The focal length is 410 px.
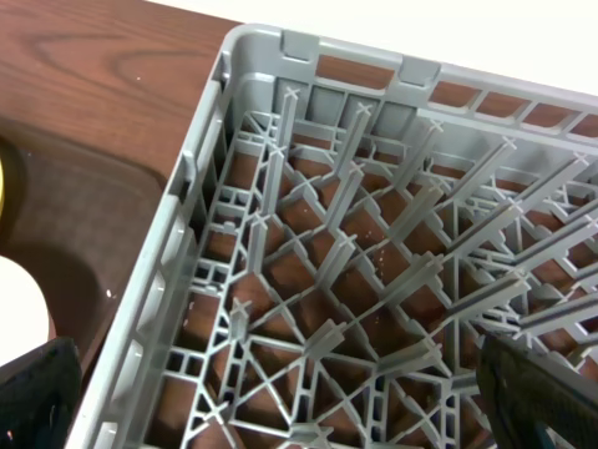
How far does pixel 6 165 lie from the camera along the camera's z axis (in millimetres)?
330

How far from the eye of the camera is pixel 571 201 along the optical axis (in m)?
0.388

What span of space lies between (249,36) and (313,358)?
0.243 meters

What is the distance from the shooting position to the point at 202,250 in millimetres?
309

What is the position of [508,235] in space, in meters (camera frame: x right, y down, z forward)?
(0.179, 0.009, 0.357)

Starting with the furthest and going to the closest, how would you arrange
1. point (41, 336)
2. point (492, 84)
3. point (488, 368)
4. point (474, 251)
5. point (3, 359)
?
point (474, 251), point (492, 84), point (3, 359), point (41, 336), point (488, 368)

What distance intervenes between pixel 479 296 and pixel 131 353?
0.244 m

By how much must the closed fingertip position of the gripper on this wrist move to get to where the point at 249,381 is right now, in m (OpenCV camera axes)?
(-0.027, 0.072, 0.178)

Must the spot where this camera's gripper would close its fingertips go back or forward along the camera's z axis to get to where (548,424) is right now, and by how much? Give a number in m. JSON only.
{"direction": "back", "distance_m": 0.019}

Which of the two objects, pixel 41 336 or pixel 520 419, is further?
pixel 41 336

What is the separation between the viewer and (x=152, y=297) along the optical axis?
0.232m

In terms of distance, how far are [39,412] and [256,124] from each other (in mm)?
319

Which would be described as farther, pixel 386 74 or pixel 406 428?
pixel 386 74

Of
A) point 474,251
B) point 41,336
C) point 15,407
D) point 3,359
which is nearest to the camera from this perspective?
point 15,407

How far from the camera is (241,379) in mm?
270

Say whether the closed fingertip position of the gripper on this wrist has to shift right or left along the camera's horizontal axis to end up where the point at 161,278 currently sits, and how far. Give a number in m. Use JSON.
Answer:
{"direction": "left", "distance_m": 0.076}

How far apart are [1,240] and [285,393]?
0.811 ft

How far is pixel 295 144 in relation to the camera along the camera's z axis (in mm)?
367

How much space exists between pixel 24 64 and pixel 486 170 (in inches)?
17.61

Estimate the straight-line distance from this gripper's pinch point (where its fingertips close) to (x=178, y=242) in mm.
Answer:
175

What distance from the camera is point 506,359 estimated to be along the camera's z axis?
0.087m

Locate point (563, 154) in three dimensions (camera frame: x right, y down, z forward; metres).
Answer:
(0.227, -0.061, 0.362)

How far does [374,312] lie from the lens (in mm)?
310

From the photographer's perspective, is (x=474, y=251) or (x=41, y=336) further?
(x=474, y=251)

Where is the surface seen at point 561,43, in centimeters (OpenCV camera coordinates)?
(26.5, -18.4, 42.5)

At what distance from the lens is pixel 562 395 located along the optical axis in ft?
0.232

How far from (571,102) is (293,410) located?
306 millimetres
